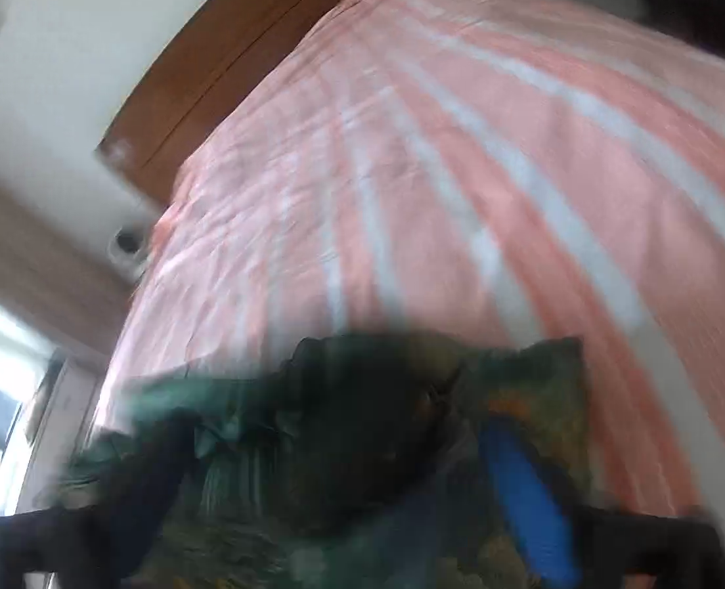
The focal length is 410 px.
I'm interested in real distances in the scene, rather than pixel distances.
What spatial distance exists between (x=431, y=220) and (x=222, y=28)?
1.558 m

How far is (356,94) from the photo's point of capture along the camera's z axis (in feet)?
3.078

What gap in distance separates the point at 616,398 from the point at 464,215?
25.2cm

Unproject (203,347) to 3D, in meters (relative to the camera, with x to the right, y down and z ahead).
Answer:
(-0.280, 0.093, 0.666)

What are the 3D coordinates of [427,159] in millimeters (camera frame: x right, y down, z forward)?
(90, -184, 523)

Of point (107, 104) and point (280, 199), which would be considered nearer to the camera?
point (280, 199)

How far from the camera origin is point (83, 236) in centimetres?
223.8

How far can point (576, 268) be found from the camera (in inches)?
10.89

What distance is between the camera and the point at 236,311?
2.156ft

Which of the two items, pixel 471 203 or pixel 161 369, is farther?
pixel 161 369

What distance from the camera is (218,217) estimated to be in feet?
3.665

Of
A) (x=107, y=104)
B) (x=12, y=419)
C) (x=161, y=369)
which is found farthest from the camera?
(x=12, y=419)

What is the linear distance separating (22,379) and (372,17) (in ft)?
10.221

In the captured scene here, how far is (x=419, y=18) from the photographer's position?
1022 millimetres

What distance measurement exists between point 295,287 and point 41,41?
223.9 cm

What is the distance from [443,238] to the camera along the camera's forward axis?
40.8 cm

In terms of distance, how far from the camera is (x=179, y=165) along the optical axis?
5.833ft

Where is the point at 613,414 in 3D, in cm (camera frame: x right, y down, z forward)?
(15.5, 7.1, 20.3)

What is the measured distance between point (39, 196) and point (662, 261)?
9.873ft

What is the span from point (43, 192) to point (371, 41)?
2.287 meters

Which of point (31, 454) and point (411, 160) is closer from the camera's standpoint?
point (411, 160)

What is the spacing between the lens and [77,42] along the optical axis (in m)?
1.366

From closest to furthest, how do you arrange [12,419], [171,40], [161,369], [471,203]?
1. [471,203]
2. [161,369]
3. [171,40]
4. [12,419]
